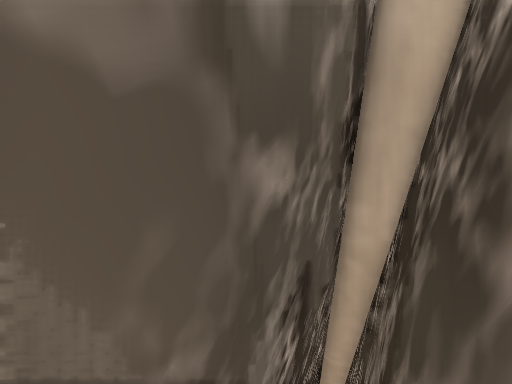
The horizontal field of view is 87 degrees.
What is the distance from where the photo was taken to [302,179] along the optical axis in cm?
17.8

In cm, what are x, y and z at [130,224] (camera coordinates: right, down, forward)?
(-2.8, 0.7, 6.1)

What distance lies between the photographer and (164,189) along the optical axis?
68mm

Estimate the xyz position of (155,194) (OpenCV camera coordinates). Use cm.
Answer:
(-2.4, 0.1, 6.6)

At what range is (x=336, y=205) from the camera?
0.35 metres

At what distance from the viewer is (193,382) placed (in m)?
0.11

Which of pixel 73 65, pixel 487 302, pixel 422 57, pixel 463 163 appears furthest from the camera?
pixel 422 57

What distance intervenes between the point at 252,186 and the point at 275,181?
0.03 metres

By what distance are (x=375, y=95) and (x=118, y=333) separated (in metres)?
0.35

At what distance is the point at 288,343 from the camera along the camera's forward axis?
26.6 cm

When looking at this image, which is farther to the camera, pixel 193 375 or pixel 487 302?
pixel 193 375

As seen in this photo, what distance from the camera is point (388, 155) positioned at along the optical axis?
1.195 feet

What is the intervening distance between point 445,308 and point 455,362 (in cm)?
2.6

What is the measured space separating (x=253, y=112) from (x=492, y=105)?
3.85 inches

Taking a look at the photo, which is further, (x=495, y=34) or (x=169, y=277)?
(x=495, y=34)

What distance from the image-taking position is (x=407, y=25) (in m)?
0.27

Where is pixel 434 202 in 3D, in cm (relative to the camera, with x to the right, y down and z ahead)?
(11.7, 0.7, 17.8)

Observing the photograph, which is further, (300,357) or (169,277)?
(300,357)

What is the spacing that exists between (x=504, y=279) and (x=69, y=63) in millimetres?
103

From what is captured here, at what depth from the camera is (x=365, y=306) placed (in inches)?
23.41

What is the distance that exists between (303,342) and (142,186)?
37.2 cm

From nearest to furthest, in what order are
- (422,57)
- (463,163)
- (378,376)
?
(463,163) < (378,376) < (422,57)

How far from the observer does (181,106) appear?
0.219ft
